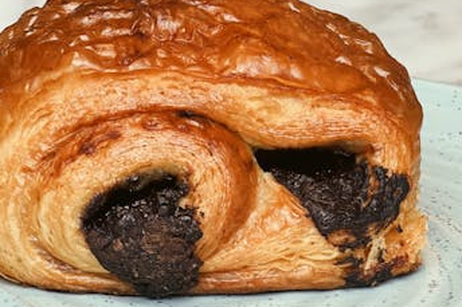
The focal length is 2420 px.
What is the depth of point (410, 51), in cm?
58.8
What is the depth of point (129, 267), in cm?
46.3
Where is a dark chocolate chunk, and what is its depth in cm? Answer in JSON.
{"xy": [339, 191], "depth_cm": 47.5}
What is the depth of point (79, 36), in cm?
46.8
